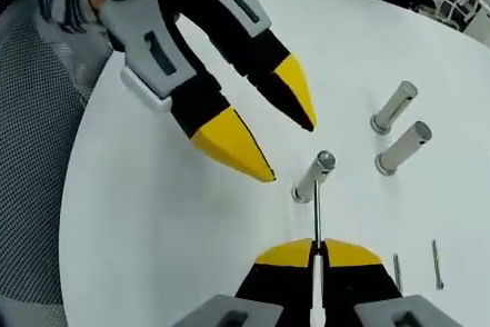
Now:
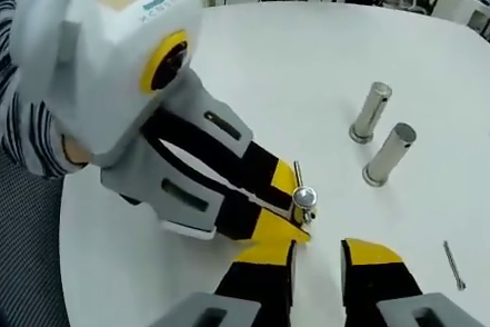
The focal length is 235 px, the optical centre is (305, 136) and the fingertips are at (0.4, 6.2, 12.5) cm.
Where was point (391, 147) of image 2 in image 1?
[406, 142]
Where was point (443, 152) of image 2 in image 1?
[450, 161]
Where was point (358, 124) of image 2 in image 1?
[380, 115]
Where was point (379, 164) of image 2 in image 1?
[391, 155]
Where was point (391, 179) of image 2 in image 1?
[400, 171]
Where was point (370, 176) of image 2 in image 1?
[382, 164]
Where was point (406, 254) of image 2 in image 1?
[397, 243]
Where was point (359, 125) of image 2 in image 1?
[380, 116]
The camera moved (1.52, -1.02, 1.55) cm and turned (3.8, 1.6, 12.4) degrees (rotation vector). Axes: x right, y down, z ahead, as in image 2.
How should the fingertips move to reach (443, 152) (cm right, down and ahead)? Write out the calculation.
In image 1: (450, 161)
Lens distortion: too large to triangulate
Estimated depth ≈ 24.5 cm
Right of the camera ≈ 16.5 cm
Down from the camera ≈ 2.0 cm
Offset = (right, down, depth) - fingertips = (16.5, 2.0, 24.5) - (0.4, 6.2, 12.5) = (16.1, -4.2, 12.0) cm
Between the fingers? no
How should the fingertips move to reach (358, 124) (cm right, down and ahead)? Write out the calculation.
In image 1: (380, 115)
Lens distortion: too large to triangulate
Estimated depth ≈ 22.8 cm
Right of the camera = (x - centre x) × depth / focal length = (358 - 305) × 22.8 / 235 = 5.1 cm
Down from the camera = (y - centre y) × depth / focal length = (124 - 136) × 22.8 / 235 = -1.2 cm
Offset = (right, down, depth) - fingertips = (5.1, -1.2, 22.8) - (0.4, 6.2, 12.5) = (4.7, -7.4, 10.3) cm
Between the fingers? no
